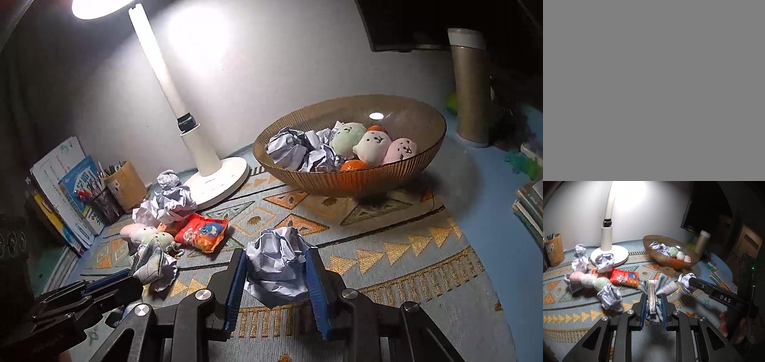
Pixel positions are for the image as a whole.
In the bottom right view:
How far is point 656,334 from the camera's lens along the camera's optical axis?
5.70 inches

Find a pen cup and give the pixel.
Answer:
[554, 250]

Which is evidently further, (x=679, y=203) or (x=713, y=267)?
(x=713, y=267)

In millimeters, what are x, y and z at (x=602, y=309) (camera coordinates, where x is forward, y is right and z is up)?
(156, -113, -80)

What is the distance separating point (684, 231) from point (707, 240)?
19.6cm

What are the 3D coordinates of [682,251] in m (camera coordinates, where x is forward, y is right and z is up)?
(0.424, 0.154, 0.121)

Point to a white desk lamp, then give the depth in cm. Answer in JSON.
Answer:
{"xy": [608, 250], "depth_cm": 31.1}

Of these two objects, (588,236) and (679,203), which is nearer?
(588,236)

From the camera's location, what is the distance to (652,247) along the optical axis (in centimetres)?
29.8

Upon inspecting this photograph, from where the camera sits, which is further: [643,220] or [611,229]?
[643,220]

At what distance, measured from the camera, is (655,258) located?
295 millimetres

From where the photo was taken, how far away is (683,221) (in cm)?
36.5

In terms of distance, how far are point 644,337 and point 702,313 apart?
0.18 m

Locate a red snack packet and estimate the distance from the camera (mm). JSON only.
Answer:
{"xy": [624, 278], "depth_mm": 216}

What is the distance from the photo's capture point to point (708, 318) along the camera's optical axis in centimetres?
19.3

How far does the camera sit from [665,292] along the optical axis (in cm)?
12.6

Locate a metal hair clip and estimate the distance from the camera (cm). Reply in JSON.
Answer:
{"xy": [651, 292], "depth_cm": 12.0}

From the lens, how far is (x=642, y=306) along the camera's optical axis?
8.6 cm

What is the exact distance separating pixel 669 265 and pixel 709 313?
0.22 m

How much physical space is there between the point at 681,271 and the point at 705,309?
185mm

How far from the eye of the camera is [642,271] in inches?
11.50
